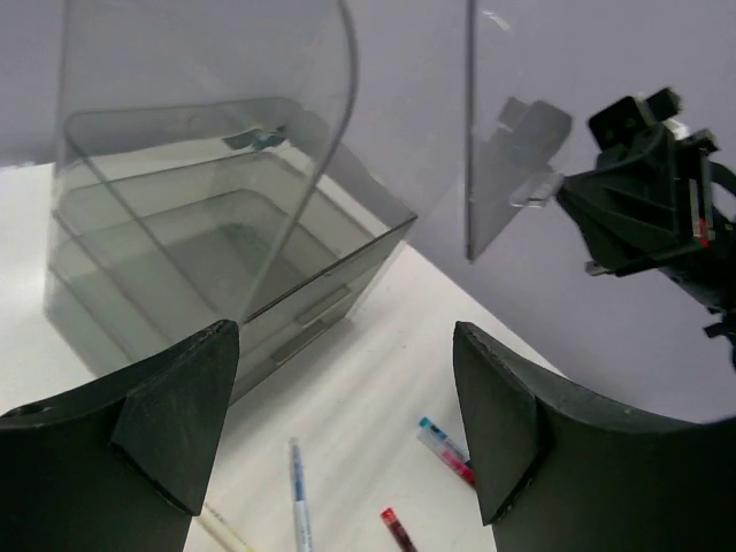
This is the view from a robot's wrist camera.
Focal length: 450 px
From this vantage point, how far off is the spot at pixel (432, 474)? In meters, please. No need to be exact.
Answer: Roughly 0.43 m.
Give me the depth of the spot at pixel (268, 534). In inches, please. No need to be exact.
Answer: Roughly 13 in.
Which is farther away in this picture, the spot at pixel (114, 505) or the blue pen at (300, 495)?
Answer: The blue pen at (300, 495).
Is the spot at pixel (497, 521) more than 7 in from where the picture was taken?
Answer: No.
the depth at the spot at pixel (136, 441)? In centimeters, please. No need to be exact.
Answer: Roughly 8 cm.
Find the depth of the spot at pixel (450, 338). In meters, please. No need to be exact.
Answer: Roughly 0.59 m.
